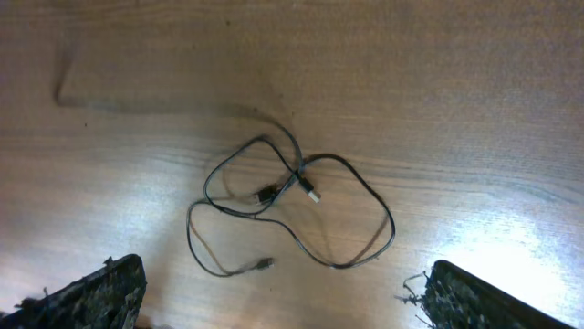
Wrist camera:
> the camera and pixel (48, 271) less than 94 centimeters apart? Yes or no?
Yes.
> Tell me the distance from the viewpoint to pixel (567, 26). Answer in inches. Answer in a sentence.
In camera coordinates, pixel (567, 26) has a depth of 8.7 inches.
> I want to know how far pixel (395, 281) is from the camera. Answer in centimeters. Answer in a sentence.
The depth of pixel (395, 281) is 33.6 centimeters.
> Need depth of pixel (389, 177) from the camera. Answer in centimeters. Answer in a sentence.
Pixel (389, 177) appears at a camera distance of 29.8 centimeters.
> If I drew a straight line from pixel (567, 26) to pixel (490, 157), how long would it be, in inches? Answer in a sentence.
The segment joining pixel (567, 26) and pixel (490, 157) has a length of 4.4 inches.
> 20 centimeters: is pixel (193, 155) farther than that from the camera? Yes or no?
Yes.
